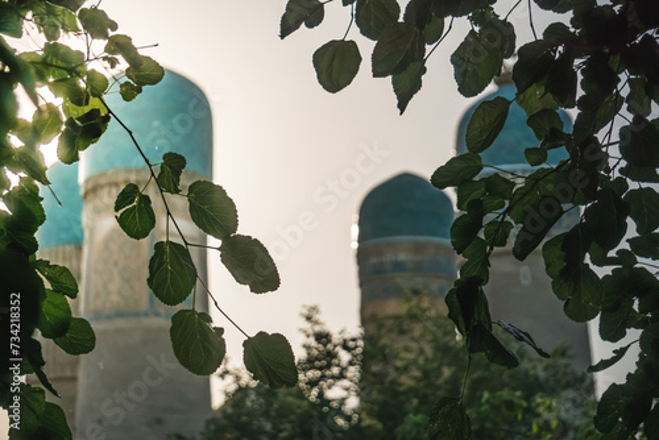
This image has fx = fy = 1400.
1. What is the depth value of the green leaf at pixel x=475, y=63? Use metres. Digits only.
1.63
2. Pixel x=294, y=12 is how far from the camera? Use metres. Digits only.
1.53
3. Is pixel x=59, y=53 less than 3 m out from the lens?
Yes.
